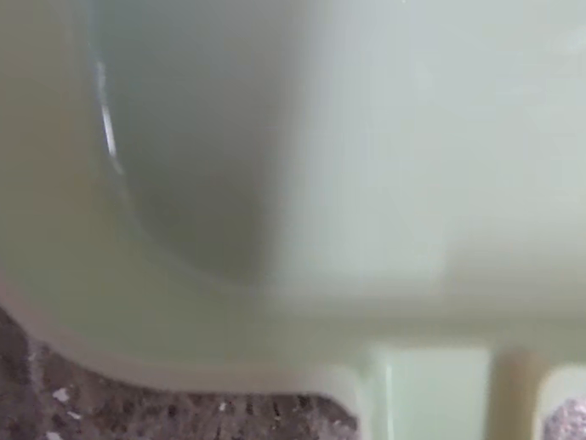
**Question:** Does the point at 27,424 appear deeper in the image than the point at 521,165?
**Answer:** yes

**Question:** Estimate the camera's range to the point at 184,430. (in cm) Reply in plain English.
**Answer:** The camera is separated from the point at 184,430 by 14.6 cm.

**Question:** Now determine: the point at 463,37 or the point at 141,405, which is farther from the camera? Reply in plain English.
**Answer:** In terms of distance to the camera, between the point at 463,37 and the point at 141,405 the larger belongs to the point at 141,405.

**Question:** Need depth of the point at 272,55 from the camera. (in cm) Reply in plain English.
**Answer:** From the viewpoint of this photo, the point at 272,55 is 9.3 cm away.

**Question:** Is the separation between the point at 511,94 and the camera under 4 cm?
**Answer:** no

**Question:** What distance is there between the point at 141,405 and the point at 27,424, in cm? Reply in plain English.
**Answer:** The segment joining the point at 141,405 and the point at 27,424 has a length of 3.0 cm.

